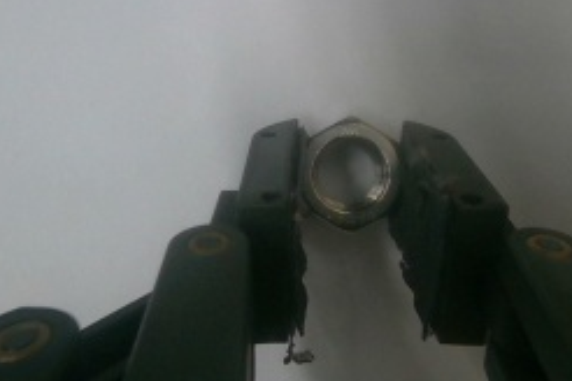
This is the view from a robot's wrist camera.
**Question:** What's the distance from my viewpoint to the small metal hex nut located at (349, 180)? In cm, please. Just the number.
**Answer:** 9.6

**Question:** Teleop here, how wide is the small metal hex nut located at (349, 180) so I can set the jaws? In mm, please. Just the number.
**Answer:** 19

